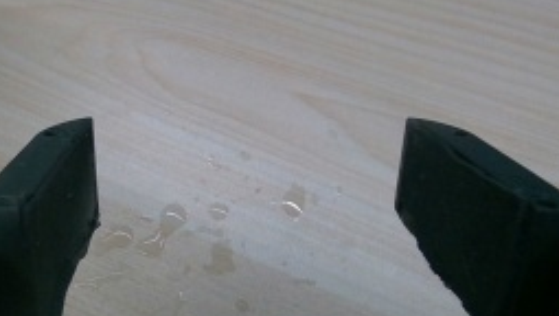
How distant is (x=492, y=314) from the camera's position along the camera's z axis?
0.08 m

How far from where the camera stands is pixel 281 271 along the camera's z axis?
15.1cm

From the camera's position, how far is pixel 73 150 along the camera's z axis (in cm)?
7.8

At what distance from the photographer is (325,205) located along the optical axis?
16.6 centimetres

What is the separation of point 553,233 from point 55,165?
0.239ft

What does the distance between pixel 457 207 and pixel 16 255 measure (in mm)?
69

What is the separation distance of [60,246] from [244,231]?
8.8cm

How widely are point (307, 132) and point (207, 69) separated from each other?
4.8 centimetres

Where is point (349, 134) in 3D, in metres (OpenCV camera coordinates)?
(0.025, -0.009, 0.184)

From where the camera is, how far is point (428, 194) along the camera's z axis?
93 mm

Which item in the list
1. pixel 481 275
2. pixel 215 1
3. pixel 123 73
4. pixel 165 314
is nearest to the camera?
pixel 481 275

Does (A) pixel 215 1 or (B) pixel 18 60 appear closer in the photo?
(B) pixel 18 60

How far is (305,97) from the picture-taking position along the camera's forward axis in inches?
7.48

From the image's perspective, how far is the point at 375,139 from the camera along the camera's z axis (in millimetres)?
184

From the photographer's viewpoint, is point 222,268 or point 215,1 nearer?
point 222,268

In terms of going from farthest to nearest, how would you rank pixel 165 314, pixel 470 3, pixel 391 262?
pixel 470 3 → pixel 391 262 → pixel 165 314

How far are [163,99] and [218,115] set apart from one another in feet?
0.07

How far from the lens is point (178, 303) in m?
0.14

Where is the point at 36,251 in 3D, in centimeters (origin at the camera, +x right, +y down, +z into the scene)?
(-3.4, 1.3, 6.3)

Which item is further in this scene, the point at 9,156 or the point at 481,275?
the point at 9,156

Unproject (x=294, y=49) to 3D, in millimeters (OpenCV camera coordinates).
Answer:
(6, -46, 203)

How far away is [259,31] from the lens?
0.677 ft

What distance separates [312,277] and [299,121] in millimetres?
59
